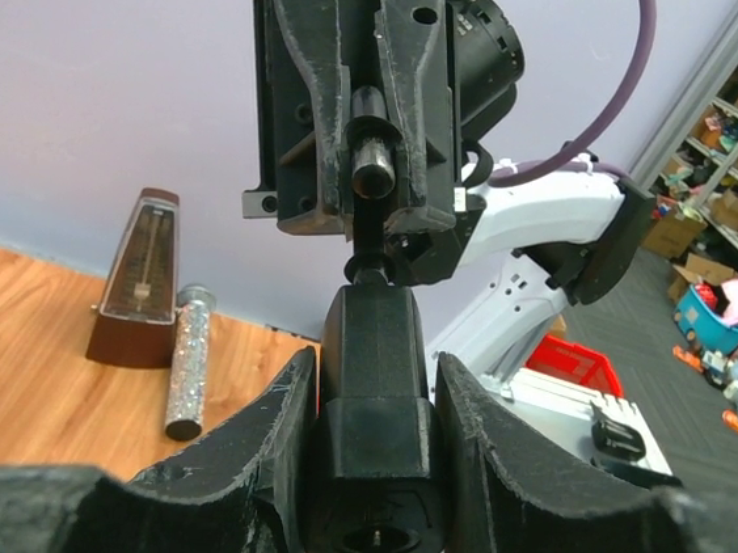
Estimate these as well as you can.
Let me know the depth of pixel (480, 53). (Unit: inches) 11 inches
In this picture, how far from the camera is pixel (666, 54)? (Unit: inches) 26 inches
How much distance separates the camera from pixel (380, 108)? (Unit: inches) 5 inches
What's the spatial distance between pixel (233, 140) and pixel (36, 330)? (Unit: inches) 13 inches
